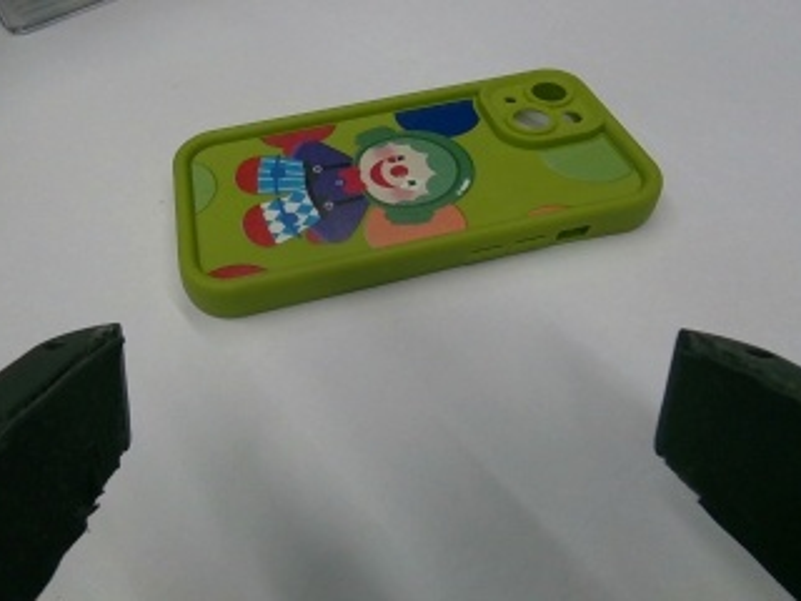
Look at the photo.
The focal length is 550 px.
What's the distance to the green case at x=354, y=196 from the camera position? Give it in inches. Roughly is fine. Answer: It's about 7 in away.
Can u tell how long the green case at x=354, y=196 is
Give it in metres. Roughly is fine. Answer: Estimated 0.15 m.
